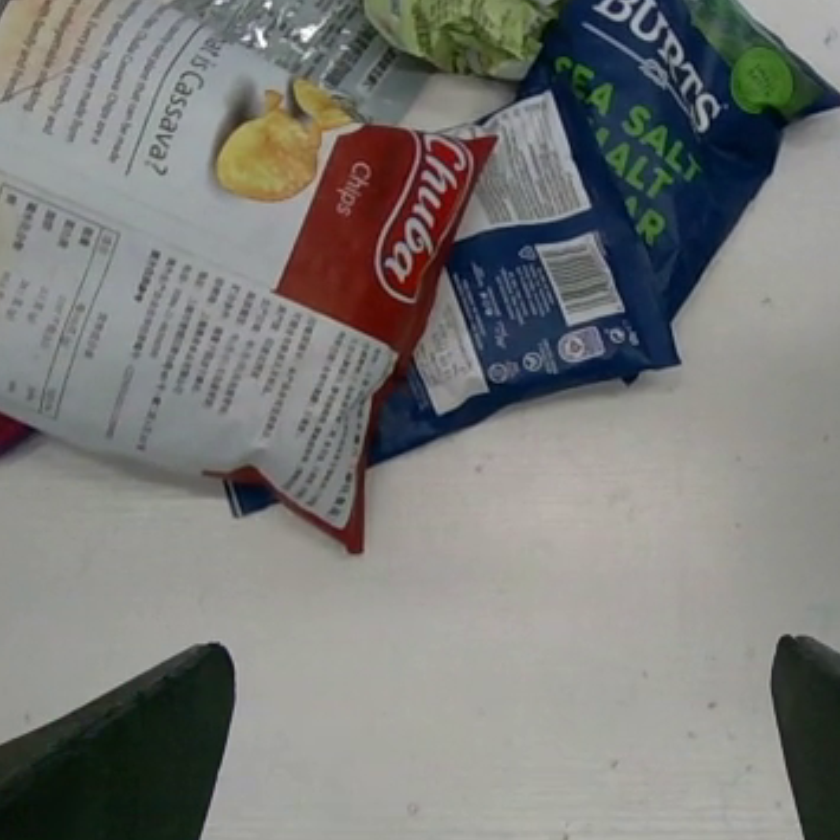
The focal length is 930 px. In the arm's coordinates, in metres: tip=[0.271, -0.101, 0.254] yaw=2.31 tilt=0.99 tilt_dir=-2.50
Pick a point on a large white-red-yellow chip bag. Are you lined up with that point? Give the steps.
Large white-red-yellow chip bag: pixel (93, 256)
Where the gripper would land if it went straight down: (436, 639)
Error right in the image ~ -0.123 m
Error up in the image ~ 0.128 m
Image right, in the arm's axes = (cos(yaw), sin(yaw)) = (cos(2.31), sin(2.31)) = (-0.674, 0.739)
Image up, in the arm's axes = (-sin(yaw), cos(yaw)) = (-0.739, -0.674)
Move = error right * image right + error up * image up = -0.123 * (-0.674, 0.739) + 0.128 * (-0.739, -0.674) = (-0.012, -0.177) m
New position = tip + move = (0.271, -0.101) + (-0.012, -0.177) = (0.259, -0.278) m
Length of the move = sqrt((-0.012)**2 + (-0.177)**2) = 0.177 m
Lined up (within 0.02 m)? 0.177 >= 0.02, so no
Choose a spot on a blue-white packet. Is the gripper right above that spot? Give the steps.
Blue-white packet: pixel (588, 209)
Where the gripper would land if it went straight down: (436, 639)
Error right in the image ~ 0.059 m
Error up in the image ~ 0.187 m
Image right, in the arm's axes = (cos(yaw), sin(yaw)) = (cos(2.31), sin(2.31)) = (-0.674, 0.739)
Image up, in the arm's axes = (-sin(yaw), cos(yaw)) = (-0.739, -0.674)
Move = error right * image right + error up * image up = 0.059 * (-0.674, 0.739) + 0.187 * (-0.739, -0.674) = (-0.178, -0.082) m
New position = tip + move = (0.271, -0.101) + (-0.178, -0.082) = (0.093, -0.183) m
Length of the move = sqrt((-0.178)**2 + (-0.082)**2) = 0.196 m
Lined up (within 0.02 m)? 0.196 >= 0.02, so no
